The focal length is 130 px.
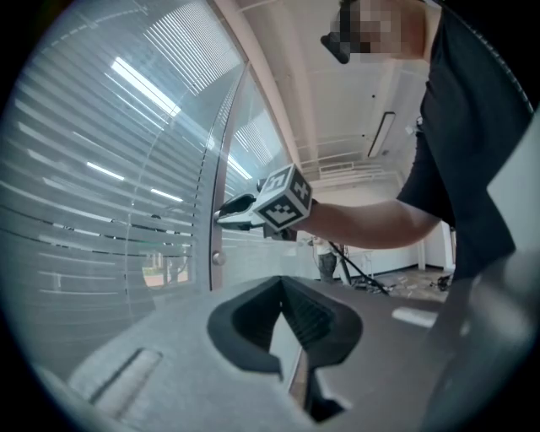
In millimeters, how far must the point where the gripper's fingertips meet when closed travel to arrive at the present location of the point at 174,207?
238

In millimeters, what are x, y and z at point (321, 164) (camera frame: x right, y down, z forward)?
(1613, -1617, 3813)

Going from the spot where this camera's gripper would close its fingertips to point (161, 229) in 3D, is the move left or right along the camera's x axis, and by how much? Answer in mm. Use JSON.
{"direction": "left", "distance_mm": 208}

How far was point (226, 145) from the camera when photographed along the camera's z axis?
373 millimetres

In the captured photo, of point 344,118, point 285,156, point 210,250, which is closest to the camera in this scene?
point 210,250

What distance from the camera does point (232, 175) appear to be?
0.433 meters

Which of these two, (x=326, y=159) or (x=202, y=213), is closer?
(x=202, y=213)

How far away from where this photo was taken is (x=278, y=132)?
1.332 meters

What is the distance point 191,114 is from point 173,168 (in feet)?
0.564

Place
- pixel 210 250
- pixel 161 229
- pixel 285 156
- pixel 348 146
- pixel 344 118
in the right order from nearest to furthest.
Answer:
1. pixel 161 229
2. pixel 210 250
3. pixel 285 156
4. pixel 344 118
5. pixel 348 146

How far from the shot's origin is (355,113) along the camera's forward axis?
6.796 feet

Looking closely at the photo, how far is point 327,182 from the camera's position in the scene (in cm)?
357.3

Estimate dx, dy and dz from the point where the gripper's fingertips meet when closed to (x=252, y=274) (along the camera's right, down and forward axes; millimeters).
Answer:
(-84, 185, 358)

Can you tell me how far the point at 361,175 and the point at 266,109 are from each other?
11.526ft

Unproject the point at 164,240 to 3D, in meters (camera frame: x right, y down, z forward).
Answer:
(-0.196, 0.049, 0.188)

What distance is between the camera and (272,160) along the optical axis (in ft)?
3.104

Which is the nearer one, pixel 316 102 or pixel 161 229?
pixel 161 229

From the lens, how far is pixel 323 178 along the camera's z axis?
3605mm

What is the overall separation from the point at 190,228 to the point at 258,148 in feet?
2.065

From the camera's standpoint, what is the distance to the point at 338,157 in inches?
137.74

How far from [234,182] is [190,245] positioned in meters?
0.277

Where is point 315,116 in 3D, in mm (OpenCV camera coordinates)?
(967, -2160, 2314)

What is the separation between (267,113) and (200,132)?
99.3cm

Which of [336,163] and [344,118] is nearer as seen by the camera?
[344,118]

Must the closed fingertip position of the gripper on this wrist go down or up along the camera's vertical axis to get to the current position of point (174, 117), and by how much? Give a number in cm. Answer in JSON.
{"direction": "up", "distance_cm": 27.4}

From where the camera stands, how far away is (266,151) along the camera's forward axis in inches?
32.67

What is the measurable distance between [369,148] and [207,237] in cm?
443.1
